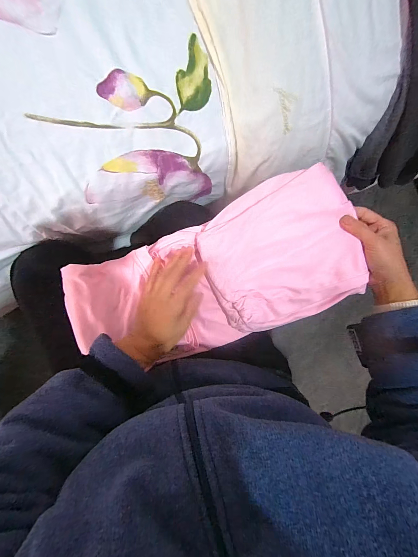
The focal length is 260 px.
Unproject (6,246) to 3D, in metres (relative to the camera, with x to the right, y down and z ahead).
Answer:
(-0.299, -0.047, 0.383)

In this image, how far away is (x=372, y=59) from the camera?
0.38 m

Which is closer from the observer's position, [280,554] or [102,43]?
[280,554]

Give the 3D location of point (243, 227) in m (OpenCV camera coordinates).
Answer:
(0.051, -0.076, 0.386)

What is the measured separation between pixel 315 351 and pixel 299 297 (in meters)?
0.64

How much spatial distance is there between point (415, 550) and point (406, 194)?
1.26m

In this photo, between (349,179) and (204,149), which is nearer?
(204,149)

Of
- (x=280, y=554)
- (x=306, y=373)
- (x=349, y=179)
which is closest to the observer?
(x=280, y=554)

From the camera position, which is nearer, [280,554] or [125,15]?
[280,554]

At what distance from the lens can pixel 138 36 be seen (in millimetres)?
326

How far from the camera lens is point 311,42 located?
34.7 cm

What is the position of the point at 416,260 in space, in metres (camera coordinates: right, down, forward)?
(0.889, -0.077, 1.110)

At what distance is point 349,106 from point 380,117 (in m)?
0.08

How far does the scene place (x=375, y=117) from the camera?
0.43 metres

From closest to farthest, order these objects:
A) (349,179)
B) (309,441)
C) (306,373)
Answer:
1. (309,441)
2. (349,179)
3. (306,373)

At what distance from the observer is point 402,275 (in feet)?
1.19

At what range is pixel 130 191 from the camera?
1.299 feet

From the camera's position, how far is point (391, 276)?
1.194 ft

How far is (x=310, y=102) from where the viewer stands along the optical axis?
14.81 inches

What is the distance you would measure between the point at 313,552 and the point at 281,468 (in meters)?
0.04

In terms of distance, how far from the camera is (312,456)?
0.595 feet

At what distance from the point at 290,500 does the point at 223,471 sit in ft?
0.15

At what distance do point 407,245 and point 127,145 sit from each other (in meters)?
1.25
